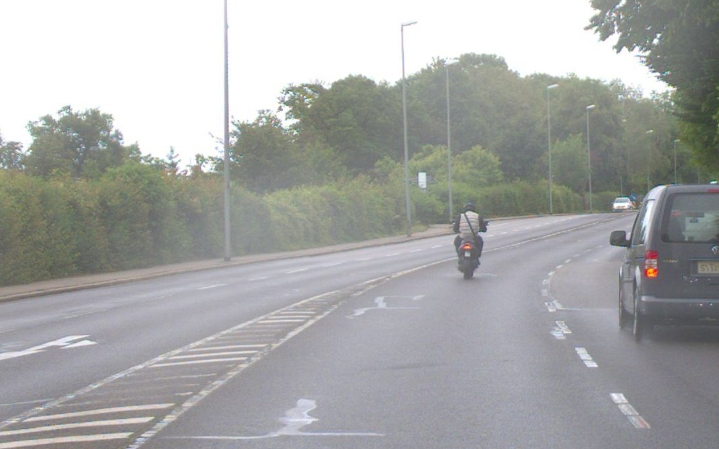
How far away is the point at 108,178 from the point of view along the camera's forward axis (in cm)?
6034

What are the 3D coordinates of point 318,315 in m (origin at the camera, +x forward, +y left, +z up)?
(31.52, 0.56, -1.24)

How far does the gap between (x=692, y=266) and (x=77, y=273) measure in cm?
3196

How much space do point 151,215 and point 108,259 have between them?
4653 mm

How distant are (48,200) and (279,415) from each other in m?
36.8

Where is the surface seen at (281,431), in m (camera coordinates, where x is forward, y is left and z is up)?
(15.35, 0.52, -1.37)

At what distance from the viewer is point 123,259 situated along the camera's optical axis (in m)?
59.5

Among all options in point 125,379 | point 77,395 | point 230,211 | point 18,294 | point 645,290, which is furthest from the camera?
point 230,211

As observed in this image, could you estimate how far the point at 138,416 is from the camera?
16.3m

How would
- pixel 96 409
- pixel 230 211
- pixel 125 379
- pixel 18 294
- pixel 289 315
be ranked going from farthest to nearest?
pixel 230 211
pixel 18 294
pixel 289 315
pixel 125 379
pixel 96 409

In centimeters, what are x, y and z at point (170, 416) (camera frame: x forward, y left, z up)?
(1647, 135, -137)

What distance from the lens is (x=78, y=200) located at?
56328 millimetres

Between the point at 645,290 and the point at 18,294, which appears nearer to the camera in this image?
the point at 645,290

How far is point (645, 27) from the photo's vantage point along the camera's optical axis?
67102 millimetres

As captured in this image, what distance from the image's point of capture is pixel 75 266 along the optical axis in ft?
182

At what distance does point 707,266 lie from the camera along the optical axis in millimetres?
25300

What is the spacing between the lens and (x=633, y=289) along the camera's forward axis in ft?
84.2

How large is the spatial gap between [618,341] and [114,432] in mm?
11298

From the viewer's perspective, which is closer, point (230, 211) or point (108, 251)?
point (108, 251)

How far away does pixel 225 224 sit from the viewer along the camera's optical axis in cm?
7301

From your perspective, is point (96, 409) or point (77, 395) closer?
point (96, 409)

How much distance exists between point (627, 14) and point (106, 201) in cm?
1909

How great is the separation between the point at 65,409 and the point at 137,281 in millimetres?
35631
